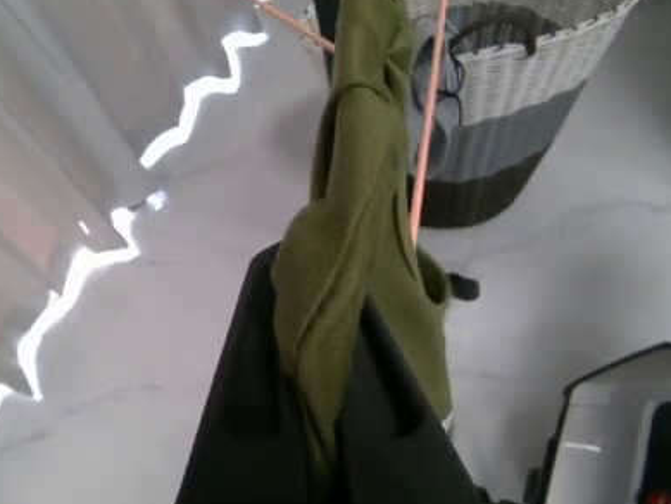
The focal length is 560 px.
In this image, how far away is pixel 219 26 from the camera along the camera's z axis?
1.524 metres

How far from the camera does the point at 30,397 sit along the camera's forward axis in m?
1.183

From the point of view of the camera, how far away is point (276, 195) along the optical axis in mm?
1378

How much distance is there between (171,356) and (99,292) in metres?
0.278

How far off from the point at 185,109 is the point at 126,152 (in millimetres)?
312

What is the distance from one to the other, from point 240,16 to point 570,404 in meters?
1.282

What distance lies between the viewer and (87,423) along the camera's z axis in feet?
3.757

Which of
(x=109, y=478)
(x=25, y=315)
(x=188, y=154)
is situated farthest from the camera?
(x=188, y=154)

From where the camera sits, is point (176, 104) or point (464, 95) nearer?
point (464, 95)

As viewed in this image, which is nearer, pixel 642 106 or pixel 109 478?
pixel 109 478

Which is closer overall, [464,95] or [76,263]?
[464,95]

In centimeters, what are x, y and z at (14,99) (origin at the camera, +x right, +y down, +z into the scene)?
(-62.1, -30.0, 101.7)

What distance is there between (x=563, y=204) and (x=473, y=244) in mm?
197

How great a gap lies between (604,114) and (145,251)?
1094 mm

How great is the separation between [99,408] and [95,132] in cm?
61.6

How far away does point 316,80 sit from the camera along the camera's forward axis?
153.9 centimetres

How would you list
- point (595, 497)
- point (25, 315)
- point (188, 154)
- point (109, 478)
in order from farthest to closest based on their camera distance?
point (188, 154) → point (25, 315) → point (109, 478) → point (595, 497)

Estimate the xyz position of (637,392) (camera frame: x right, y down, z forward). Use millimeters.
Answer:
(406, 193, 820)

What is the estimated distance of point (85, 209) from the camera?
121.8 centimetres

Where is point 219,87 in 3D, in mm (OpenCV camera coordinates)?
(-332, -472, 1594)

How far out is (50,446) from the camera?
1126mm

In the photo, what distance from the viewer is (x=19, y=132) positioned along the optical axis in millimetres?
1030

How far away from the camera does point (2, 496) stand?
1081 mm
